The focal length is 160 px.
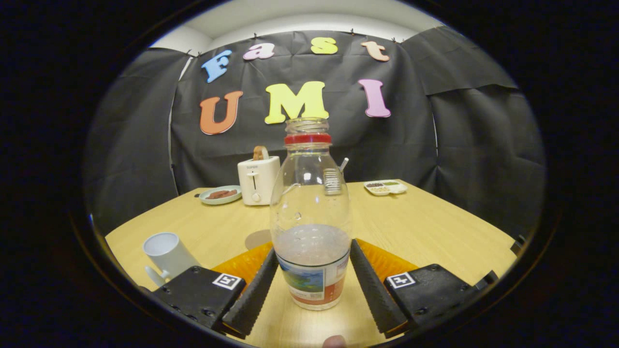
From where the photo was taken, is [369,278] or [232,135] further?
[232,135]

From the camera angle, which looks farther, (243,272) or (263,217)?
(263,217)

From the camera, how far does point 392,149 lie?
786mm

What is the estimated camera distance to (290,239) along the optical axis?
10.4cm

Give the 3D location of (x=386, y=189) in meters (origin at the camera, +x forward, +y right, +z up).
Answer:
(0.544, 0.268, -0.039)

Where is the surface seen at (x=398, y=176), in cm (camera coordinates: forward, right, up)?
(81.4, 47.7, 2.6)

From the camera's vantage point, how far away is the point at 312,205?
10.3 cm

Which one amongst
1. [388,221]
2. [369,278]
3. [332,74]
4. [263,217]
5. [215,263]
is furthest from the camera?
[332,74]

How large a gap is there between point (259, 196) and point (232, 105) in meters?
0.726

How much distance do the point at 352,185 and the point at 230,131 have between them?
0.743m

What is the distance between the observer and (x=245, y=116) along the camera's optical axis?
779 millimetres

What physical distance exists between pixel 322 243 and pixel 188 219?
1.703 feet

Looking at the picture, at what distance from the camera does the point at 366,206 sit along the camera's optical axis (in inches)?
18.12

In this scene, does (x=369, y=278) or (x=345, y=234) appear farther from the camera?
(x=345, y=234)

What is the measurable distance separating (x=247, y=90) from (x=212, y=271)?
104.6 cm

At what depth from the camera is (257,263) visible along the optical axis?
103 millimetres

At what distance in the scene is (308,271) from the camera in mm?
103

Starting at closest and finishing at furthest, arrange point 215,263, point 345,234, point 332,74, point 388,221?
point 345,234
point 215,263
point 388,221
point 332,74

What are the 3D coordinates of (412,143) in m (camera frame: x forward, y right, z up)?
(0.771, 0.571, 0.241)

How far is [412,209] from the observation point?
0.406m

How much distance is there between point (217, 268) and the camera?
8.4cm

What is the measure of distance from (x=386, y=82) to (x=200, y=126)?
1.224 m
